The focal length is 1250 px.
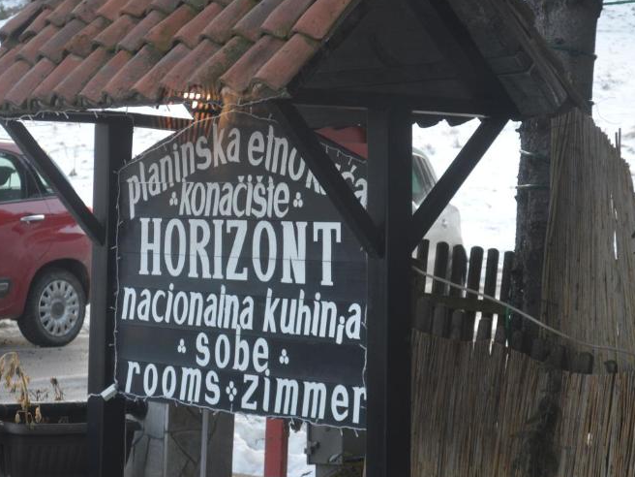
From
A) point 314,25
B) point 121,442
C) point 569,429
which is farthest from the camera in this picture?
point 121,442

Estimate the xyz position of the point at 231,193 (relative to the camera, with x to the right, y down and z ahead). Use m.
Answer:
(-0.32, -0.17, 4.69)

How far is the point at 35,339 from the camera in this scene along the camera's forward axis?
35.4 feet

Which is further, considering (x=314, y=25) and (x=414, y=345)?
(x=414, y=345)

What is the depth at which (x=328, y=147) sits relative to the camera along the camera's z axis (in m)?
4.40

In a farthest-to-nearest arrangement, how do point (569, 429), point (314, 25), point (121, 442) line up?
1. point (121, 442)
2. point (569, 429)
3. point (314, 25)

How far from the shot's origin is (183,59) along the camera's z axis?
4.05 meters

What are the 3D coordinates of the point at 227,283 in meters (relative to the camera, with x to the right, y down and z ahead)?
(-0.34, 0.17, 4.69)

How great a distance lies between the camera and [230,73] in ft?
12.5

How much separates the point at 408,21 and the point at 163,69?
0.87 meters

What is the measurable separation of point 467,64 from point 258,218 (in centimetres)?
93

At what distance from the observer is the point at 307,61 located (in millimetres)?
3692

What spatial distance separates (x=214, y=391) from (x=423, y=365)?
2.78ft

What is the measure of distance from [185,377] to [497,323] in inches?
48.2

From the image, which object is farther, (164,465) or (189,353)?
(164,465)

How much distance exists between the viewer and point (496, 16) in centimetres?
417

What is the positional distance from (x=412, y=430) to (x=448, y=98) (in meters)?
1.41

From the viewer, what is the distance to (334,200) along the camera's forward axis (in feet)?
13.5

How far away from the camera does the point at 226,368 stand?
4.65m

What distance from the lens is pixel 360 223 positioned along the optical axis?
4.12 m

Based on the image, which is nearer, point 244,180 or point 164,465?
point 244,180

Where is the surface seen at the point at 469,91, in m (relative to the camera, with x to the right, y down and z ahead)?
(0.54, -0.52, 4.50)

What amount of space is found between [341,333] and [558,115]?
3.86ft
